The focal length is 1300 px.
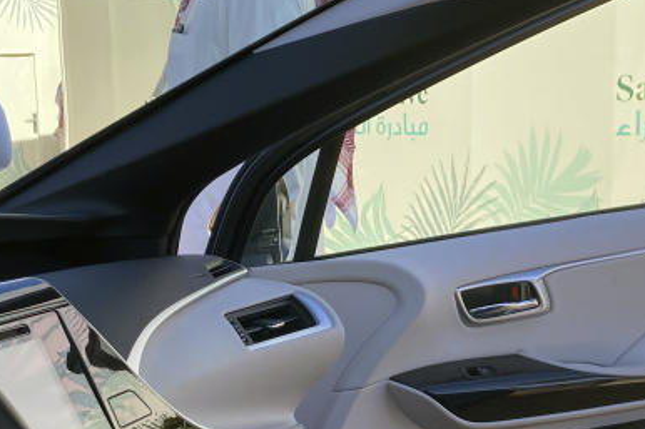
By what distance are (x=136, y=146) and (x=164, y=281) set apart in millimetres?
292

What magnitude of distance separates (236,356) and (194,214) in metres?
0.47

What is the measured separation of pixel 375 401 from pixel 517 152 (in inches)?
70.9

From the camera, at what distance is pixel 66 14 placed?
3916mm

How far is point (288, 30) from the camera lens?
2014mm

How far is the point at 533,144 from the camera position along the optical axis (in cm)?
389

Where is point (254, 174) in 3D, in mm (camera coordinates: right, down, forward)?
(-112, -65, 2157)

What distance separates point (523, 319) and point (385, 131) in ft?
1.76

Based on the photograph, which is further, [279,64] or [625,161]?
[625,161]

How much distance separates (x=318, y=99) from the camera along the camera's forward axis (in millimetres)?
1972

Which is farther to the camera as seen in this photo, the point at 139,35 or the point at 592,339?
the point at 139,35

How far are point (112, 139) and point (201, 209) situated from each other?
0.21 metres

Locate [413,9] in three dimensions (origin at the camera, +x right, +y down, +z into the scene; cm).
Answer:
(14, -31, 196)

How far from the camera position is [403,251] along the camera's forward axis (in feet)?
7.16

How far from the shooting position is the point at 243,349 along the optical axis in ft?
5.57

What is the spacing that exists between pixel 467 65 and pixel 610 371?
573mm

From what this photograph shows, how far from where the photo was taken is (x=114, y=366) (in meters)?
1.44

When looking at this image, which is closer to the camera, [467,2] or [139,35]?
[467,2]

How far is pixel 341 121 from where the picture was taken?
206 centimetres

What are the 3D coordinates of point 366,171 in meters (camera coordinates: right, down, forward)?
(0.08, -0.08, 2.47)

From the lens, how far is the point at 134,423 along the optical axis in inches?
55.7
